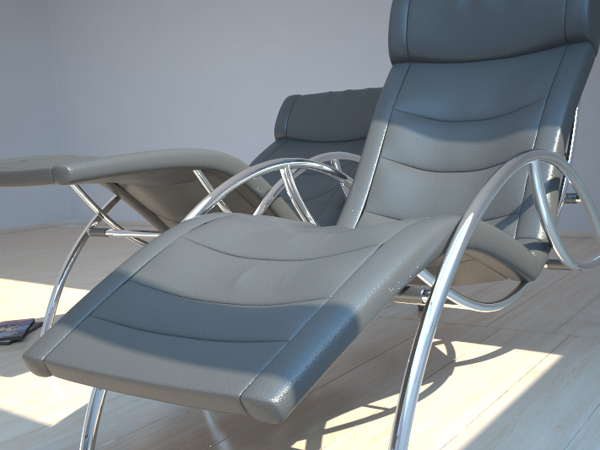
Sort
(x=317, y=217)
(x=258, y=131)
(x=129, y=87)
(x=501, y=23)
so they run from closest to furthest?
(x=501, y=23)
(x=317, y=217)
(x=258, y=131)
(x=129, y=87)

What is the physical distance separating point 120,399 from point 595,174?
3.51 m

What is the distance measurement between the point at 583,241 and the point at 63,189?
17.0ft

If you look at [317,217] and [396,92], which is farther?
[317,217]

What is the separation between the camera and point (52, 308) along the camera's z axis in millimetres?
2742

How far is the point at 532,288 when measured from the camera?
334 centimetres

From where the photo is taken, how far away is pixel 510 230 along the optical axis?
2.06 metres

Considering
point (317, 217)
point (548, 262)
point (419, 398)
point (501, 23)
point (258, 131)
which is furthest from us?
point (258, 131)

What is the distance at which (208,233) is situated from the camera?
1734mm

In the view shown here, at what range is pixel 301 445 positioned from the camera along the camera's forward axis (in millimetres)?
1783

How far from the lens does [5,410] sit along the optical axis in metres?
2.18

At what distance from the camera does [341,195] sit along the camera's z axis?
3034mm

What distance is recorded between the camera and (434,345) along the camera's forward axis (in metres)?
2.54

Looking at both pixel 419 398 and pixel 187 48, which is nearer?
pixel 419 398

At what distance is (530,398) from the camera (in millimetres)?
1978

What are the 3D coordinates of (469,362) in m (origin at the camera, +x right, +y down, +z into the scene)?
(0.53, 0.43, 2.33)

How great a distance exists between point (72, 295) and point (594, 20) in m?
2.79

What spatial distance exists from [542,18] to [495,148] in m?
0.48

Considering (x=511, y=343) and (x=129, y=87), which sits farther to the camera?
(x=129, y=87)

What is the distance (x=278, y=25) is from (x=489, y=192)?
15.3ft

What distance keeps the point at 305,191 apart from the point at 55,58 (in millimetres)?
5146

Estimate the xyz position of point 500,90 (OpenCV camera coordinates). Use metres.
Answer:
(0.65, -0.43, 2.40)

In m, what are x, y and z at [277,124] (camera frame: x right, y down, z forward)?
(-0.11, -0.50, 3.73)
